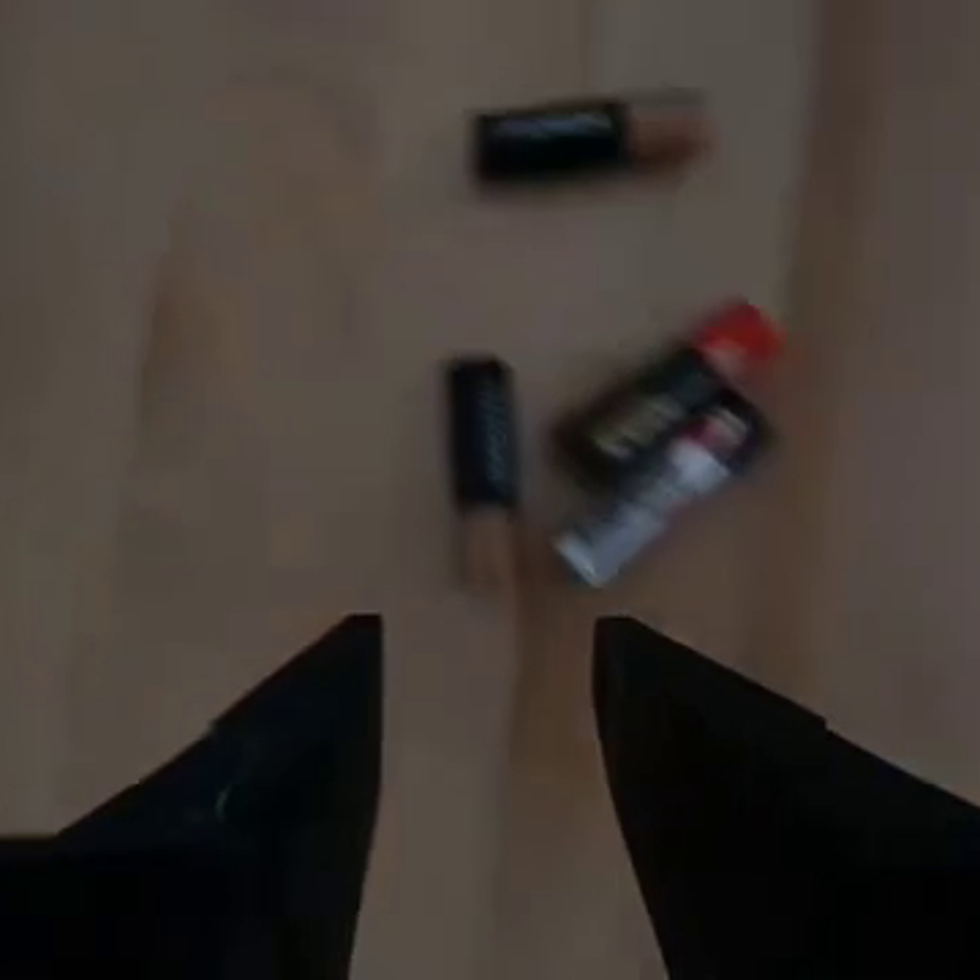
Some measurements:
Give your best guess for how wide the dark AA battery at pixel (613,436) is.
1.5cm

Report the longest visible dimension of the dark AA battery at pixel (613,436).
5.1cm

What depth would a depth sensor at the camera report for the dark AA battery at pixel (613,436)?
17.9cm

